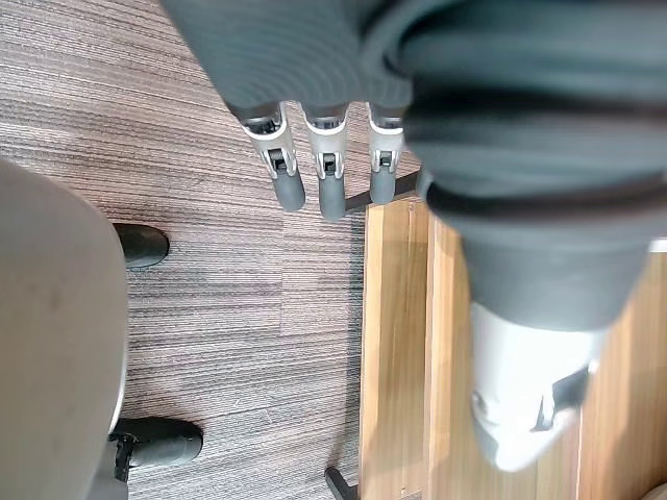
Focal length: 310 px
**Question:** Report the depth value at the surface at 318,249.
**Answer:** 597 millimetres

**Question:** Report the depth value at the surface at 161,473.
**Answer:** 495 millimetres

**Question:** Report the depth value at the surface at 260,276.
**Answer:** 550 millimetres

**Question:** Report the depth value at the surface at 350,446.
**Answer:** 640 millimetres

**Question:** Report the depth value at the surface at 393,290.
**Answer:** 547 millimetres

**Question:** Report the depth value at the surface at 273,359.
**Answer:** 566 millimetres

